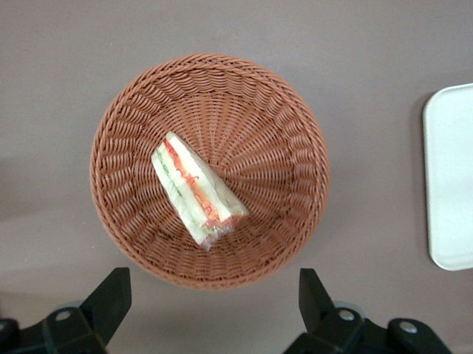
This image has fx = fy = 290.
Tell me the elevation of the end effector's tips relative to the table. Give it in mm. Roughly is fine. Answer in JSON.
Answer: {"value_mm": 246}
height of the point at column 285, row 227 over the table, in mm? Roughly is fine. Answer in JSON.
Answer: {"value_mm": 34}
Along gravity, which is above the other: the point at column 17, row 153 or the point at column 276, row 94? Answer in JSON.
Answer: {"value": "point at column 276, row 94"}
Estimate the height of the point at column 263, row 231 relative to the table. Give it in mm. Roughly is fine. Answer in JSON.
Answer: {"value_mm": 16}
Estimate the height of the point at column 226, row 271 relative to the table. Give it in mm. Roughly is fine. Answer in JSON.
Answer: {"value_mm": 43}
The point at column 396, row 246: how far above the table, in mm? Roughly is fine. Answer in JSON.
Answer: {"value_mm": 0}
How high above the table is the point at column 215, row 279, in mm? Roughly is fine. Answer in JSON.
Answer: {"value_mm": 50}
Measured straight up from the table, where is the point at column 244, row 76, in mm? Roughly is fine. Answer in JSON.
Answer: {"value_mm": 54}
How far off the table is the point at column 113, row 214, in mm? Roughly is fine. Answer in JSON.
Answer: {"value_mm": 44}
